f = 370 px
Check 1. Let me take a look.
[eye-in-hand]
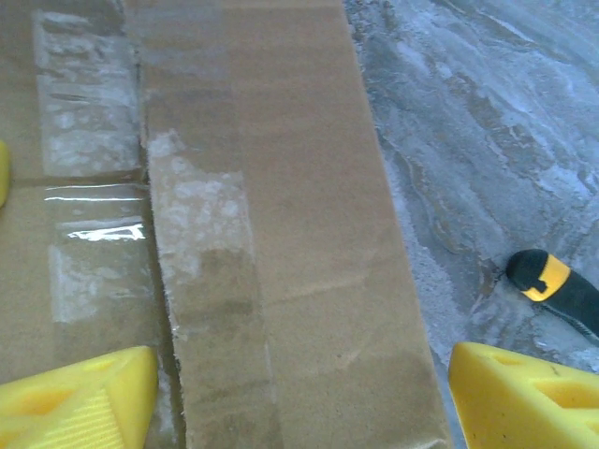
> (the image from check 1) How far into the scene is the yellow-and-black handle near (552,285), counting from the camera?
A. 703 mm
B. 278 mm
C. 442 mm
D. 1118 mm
B. 278 mm
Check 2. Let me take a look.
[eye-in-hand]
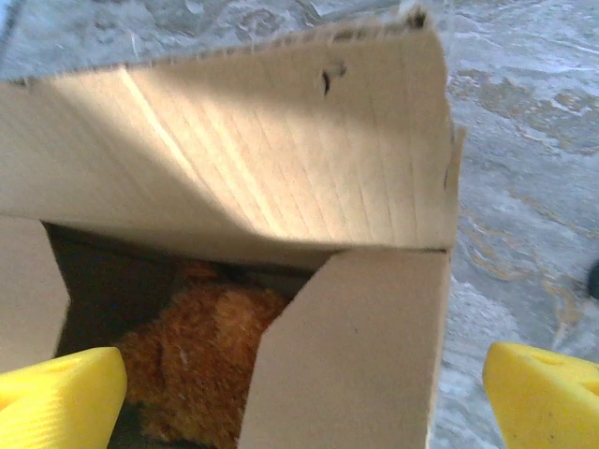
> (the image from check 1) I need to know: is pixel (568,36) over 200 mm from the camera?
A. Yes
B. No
A. Yes
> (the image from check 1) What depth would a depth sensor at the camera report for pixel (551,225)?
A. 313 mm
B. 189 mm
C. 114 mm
A. 313 mm
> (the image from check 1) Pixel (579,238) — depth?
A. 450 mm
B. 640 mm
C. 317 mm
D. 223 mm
C. 317 mm
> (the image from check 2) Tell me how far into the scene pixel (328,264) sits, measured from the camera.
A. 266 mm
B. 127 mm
B. 127 mm
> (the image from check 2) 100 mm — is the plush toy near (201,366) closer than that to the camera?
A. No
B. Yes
A. No
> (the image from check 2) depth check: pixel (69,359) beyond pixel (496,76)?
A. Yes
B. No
B. No
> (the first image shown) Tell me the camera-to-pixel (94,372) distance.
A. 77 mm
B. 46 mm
A. 77 mm
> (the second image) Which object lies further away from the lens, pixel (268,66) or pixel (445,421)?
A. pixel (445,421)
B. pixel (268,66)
A. pixel (445,421)
